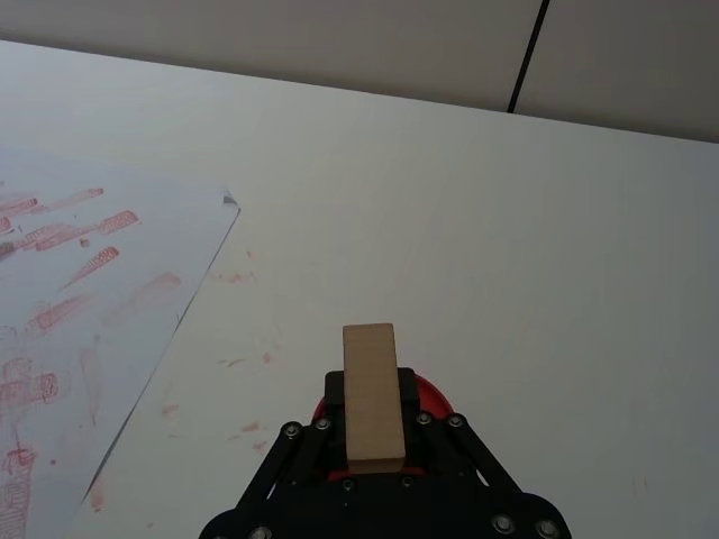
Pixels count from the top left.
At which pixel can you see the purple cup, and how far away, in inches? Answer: I can't spot any purple cup.
